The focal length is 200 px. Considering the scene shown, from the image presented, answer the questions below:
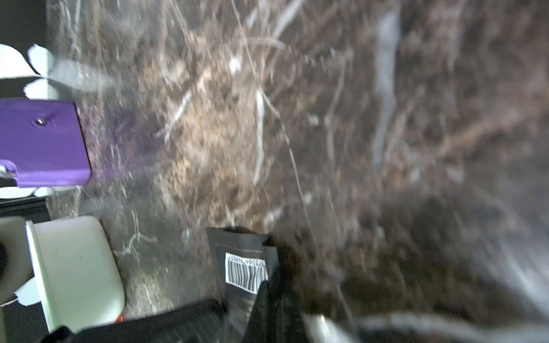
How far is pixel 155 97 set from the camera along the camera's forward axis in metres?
0.152

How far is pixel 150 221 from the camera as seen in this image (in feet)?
0.616

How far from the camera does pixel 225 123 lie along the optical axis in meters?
0.110

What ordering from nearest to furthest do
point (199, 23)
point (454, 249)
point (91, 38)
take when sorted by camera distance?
point (454, 249) < point (199, 23) < point (91, 38)

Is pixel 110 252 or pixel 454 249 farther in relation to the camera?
pixel 110 252

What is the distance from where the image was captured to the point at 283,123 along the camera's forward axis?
0.088m

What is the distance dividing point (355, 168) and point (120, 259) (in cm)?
32.9

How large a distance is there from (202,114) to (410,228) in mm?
117

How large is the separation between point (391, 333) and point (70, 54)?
44.0cm

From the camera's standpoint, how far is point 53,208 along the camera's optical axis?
2.021 feet

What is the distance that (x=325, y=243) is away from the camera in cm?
8.3

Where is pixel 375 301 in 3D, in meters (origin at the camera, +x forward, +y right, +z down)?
(0.074, 0.038, 0.046)

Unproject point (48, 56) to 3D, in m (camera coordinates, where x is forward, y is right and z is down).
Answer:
(0.353, -0.412, -0.196)

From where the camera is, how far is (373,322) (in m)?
0.075

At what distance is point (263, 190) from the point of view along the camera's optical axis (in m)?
0.100

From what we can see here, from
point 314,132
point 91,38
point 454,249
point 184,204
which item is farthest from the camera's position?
point 91,38

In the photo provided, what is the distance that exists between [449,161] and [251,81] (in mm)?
83

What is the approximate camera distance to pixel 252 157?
0.101m

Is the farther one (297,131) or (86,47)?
(86,47)

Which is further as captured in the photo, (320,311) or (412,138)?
(320,311)

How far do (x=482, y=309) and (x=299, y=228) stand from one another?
0.199 ft

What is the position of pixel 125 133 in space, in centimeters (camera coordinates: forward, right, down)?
(19.5, -15.1, -3.6)

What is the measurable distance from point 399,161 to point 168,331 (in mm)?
131
